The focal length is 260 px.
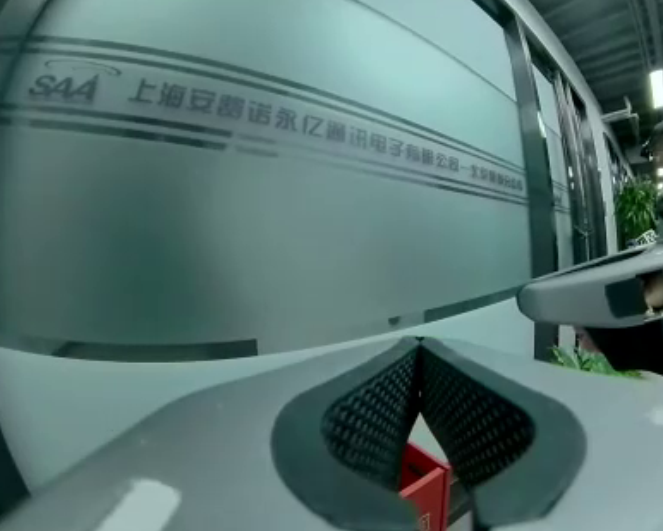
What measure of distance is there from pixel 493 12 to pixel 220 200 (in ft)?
6.285

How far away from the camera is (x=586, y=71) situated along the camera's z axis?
1.648 m

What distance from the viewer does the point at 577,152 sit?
4.379 feet

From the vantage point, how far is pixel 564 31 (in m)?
1.275

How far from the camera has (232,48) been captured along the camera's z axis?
0.513 metres

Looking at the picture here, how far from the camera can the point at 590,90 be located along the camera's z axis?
1847mm

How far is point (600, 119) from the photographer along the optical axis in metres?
1.991

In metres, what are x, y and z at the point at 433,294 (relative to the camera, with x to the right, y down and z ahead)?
(0.332, 0.107, 0.825)

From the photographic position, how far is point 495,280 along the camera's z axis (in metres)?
0.970

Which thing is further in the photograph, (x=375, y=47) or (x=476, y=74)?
(x=476, y=74)

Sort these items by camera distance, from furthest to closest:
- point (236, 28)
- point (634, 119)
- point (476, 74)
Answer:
point (634, 119) > point (476, 74) > point (236, 28)

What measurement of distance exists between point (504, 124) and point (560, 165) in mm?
851

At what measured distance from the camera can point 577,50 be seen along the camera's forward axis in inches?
55.88

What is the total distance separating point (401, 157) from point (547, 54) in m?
1.988

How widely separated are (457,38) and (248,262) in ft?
4.172

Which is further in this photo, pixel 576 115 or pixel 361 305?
pixel 576 115

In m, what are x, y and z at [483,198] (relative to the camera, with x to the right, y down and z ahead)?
(0.618, -0.264, 0.908)
